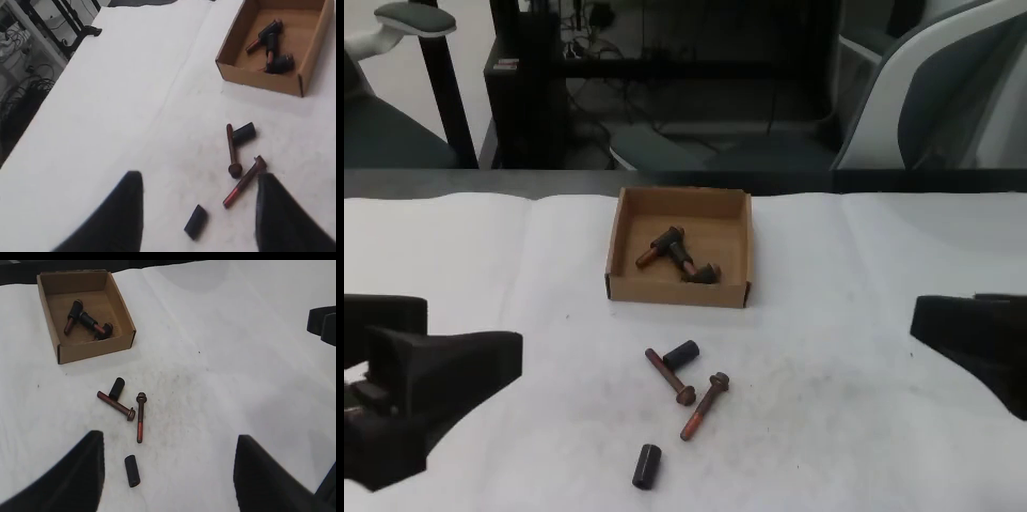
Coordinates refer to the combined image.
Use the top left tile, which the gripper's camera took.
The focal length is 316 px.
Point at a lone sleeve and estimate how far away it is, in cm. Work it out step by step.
Pixel: (196, 222)
Edge pixels: (189, 236), (204, 209)
Span in the image = sqrt((204 - 189)^2 + (236 - 209)^2) = 31 px
Physical span: about 3.4 cm
Depth = focal length * physical span / span in the image = 316 * 3.4 / 31 = 34.7 cm
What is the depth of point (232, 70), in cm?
45.6
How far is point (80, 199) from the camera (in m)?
0.468
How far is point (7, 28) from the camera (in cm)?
172.6
